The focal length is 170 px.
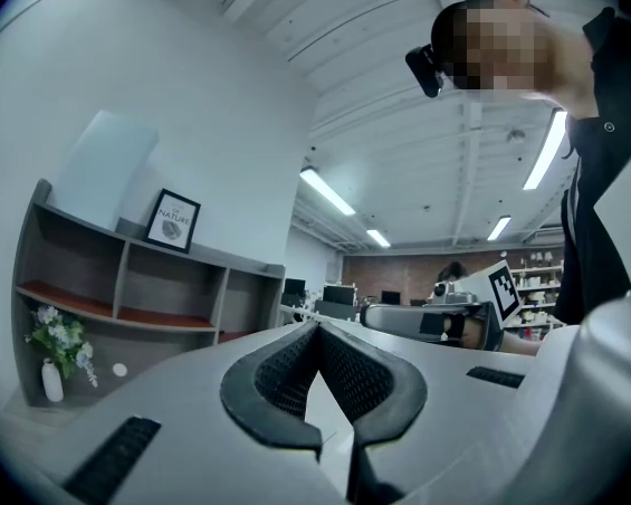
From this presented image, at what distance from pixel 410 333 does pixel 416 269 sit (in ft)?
16.90

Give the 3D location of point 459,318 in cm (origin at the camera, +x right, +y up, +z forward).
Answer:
(14.4, -6.9, 13.6)

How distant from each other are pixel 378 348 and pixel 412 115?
2.00 meters

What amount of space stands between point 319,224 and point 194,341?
3.68 meters

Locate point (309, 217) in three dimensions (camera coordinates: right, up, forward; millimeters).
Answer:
(-123, 786, 3699)

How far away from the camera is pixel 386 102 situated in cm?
115.1

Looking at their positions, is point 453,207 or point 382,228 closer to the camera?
point 453,207

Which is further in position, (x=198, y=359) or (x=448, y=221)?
(x=448, y=221)

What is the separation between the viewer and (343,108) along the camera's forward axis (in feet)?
4.30

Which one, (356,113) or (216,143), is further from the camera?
(356,113)

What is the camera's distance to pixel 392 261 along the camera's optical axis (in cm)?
478.1

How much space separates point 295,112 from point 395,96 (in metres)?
0.96

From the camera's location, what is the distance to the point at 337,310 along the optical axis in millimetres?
2482

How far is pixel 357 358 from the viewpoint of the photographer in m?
0.07

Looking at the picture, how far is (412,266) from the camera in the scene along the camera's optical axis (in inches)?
177.87

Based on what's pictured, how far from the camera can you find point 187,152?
49.2 centimetres

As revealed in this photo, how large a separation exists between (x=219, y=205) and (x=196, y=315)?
44.8cm

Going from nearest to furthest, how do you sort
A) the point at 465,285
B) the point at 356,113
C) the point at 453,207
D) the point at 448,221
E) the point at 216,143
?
the point at 465,285 → the point at 216,143 → the point at 356,113 → the point at 453,207 → the point at 448,221

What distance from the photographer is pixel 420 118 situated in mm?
1222

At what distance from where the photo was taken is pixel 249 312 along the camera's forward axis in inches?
28.62

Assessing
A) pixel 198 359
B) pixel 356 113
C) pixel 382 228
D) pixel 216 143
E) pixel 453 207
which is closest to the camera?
pixel 198 359

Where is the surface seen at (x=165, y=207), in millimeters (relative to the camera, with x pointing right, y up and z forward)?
(-503, 144, 441)

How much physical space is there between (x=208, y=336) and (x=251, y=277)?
1.023 feet
